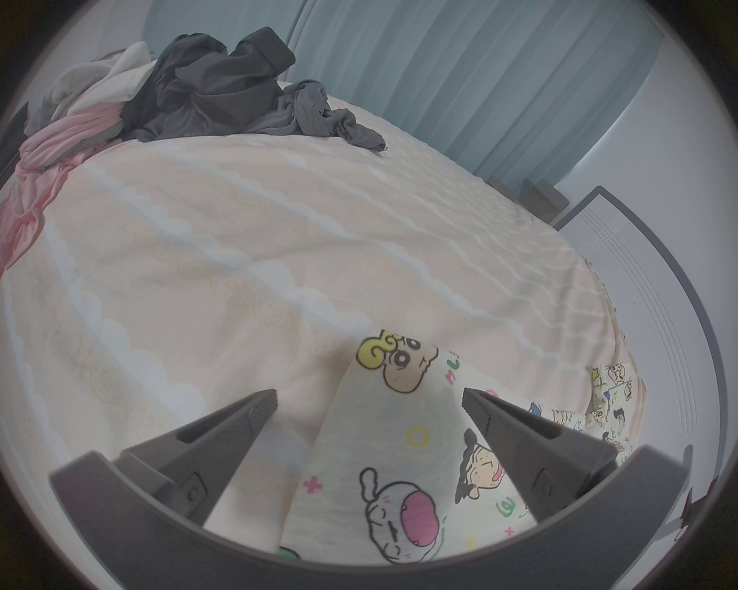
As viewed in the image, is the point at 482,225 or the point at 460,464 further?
the point at 482,225

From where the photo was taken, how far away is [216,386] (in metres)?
0.070

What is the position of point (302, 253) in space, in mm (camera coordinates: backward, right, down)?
(-129, -44, -28)

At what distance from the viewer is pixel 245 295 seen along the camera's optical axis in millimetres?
98

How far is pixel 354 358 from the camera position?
103 mm

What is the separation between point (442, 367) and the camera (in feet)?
0.385

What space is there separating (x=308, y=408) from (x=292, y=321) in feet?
0.146

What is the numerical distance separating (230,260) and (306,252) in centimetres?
4.9

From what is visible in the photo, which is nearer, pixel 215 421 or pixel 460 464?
pixel 215 421

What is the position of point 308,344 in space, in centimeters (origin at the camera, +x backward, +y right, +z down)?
(-9.9, -3.1, 2.6)

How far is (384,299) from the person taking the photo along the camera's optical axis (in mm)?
137

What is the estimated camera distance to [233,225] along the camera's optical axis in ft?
0.389

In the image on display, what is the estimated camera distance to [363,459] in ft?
0.248

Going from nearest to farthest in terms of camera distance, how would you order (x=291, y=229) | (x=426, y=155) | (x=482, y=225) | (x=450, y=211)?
(x=291, y=229) < (x=450, y=211) < (x=482, y=225) < (x=426, y=155)

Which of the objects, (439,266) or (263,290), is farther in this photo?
(439,266)

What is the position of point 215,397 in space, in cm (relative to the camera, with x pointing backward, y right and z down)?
(-6.8, -6.7, 4.5)

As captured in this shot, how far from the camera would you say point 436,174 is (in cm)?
41.6

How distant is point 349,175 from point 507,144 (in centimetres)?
127.8

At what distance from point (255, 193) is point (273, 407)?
162mm

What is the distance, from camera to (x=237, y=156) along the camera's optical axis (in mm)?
163

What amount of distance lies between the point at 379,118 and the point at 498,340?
900 mm

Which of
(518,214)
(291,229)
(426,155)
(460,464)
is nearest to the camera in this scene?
(460,464)
